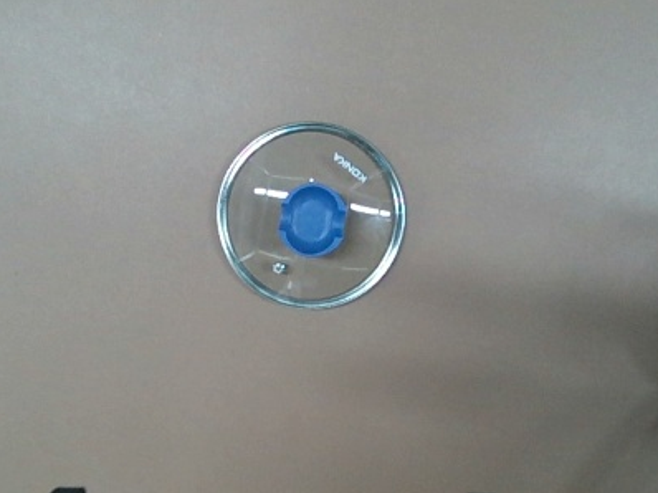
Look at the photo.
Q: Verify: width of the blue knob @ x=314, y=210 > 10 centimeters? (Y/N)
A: N.
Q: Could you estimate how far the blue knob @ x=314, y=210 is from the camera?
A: Approximately 53.8 centimeters.
